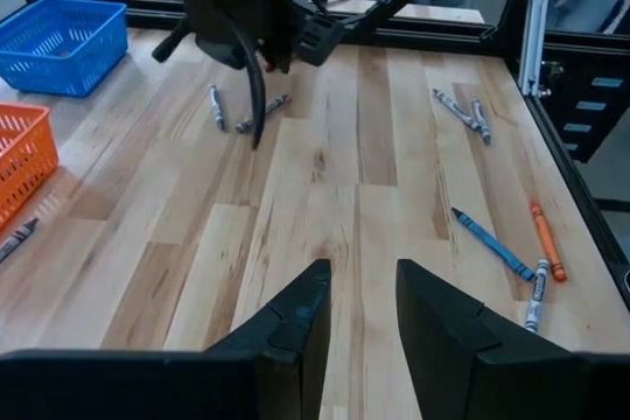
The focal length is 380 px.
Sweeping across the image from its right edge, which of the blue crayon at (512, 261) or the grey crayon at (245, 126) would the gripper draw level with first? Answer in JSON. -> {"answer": "the blue crayon"}
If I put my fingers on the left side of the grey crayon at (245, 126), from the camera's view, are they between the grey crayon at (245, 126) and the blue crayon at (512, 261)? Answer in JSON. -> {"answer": "no"}
